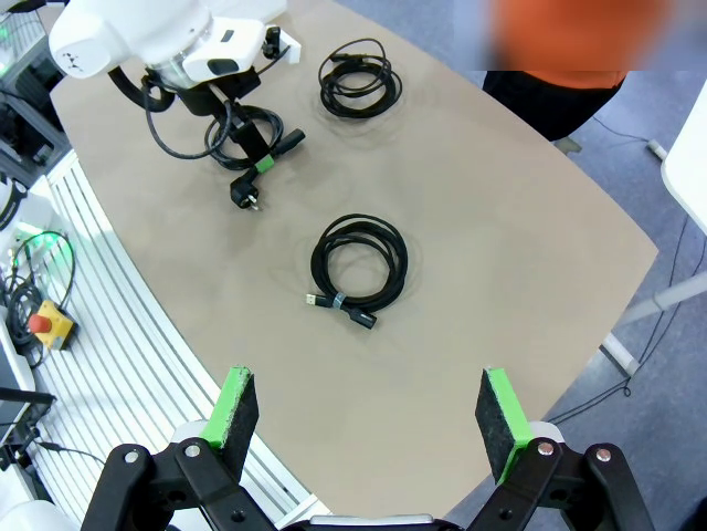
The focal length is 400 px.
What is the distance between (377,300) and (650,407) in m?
1.383

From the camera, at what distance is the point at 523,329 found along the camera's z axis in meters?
0.490

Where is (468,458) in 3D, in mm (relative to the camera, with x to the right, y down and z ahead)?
(141, 228, 451)

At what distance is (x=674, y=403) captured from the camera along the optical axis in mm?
1176

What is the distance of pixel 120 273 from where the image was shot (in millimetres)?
727

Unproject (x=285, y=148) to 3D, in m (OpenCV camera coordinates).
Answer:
(-0.103, -0.185, 0.573)

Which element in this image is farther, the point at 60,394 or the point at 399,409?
the point at 60,394

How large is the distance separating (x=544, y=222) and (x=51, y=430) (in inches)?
40.01

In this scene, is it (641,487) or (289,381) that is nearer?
(289,381)

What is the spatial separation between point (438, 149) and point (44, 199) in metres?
0.903

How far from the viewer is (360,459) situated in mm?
463

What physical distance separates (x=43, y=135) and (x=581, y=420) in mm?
2844

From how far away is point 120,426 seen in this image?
25.17 inches

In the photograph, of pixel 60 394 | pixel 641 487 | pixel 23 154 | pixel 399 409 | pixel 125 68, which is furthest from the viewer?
pixel 23 154

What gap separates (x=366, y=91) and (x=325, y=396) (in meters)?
0.438

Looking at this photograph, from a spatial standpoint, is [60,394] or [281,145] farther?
[60,394]

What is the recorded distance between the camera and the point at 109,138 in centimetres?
65.2

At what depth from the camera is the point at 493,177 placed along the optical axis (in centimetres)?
55.3

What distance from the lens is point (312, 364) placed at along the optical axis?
1.646 ft

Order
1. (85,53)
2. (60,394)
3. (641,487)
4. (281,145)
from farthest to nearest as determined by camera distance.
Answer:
(641,487) → (60,394) → (281,145) → (85,53)

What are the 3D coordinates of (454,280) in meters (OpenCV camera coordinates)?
(0.130, 0.009, 0.516)

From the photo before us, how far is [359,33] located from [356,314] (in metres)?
0.524

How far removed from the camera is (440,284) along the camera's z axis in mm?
516
